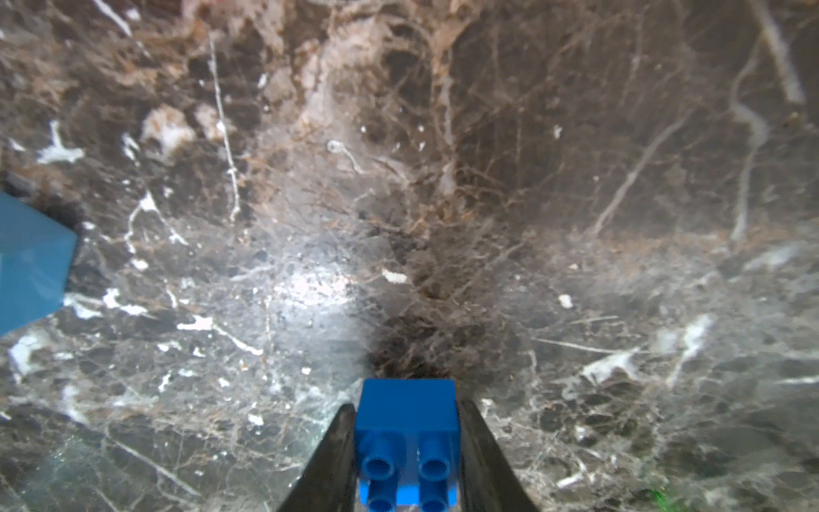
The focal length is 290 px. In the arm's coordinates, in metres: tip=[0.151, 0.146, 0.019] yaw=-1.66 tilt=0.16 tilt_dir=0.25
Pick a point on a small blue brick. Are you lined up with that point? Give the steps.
Small blue brick: pixel (408, 427)
Where the gripper would land: (409, 418)
Gap right in the image ≈ -0.001 m
Gap up in the image ≈ 0.007 m, after correcting for the viewing angle (in raw pixels, the point is below the landing spot)
Image right, in the arm's axes = (cos(yaw), sin(yaw)) = (cos(-1.66), sin(-1.66)) = (-0.089, -0.996)
Image up, in the arm's axes = (-sin(yaw), cos(yaw)) = (0.996, -0.089)
Move = gap right × image right + gap up × image up = -0.001 × (-0.089, -0.996) + 0.007 × (0.996, -0.089) = (0.007, 0.000) m
New position = tip + move = (0.151, 0.146) + (0.007, 0.000) = (0.158, 0.146) m
Length of the move = √(0.007² + 0.000²) = 0.007 m
Lined up (within 0.02 m)? 0.007 < 0.02, so yes
